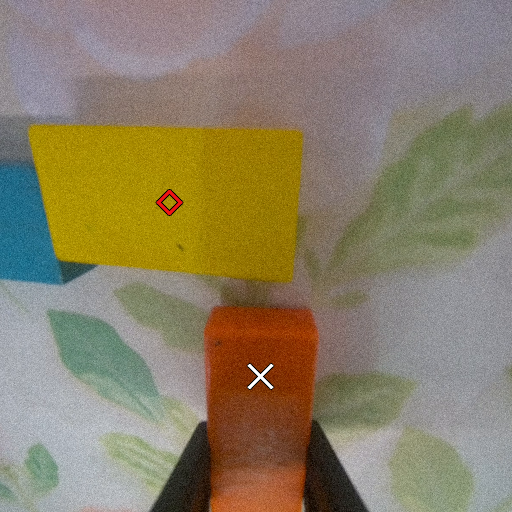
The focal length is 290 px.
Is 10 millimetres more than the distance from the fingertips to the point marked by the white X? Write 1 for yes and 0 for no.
0
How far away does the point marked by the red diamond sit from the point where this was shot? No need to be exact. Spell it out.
Sixty-three millimetres.
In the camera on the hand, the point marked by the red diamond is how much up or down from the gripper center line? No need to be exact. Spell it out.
Up by seventy-one millimetres.
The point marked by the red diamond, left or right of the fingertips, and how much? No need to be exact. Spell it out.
Left by twenty millimetres.
